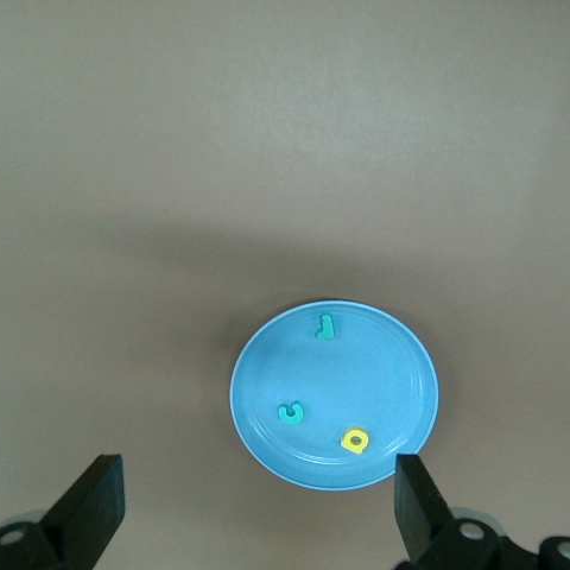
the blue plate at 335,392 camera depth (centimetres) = 45.9
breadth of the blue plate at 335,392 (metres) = 0.197
